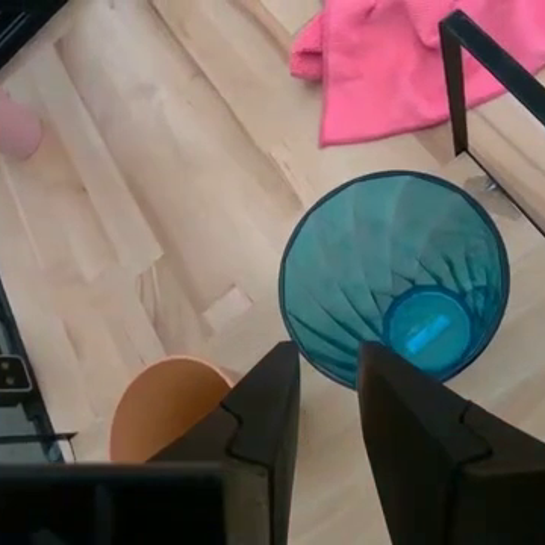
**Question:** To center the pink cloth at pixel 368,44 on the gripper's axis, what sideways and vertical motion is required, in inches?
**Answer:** 2.4 inches to the right; 3.8 inches up.

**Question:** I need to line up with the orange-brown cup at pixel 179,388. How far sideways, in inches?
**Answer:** 3.0 inches to the left.

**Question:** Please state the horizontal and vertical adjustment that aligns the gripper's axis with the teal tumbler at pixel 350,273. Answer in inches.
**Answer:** 0.6 inches to the right; 0.8 inches down.

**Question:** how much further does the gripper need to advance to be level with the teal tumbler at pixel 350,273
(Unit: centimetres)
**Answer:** 11.2 centimetres.

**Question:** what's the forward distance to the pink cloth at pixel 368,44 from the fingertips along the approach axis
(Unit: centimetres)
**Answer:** 40.2 centimetres.

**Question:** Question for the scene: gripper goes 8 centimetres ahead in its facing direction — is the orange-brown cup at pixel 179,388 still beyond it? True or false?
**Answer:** True.

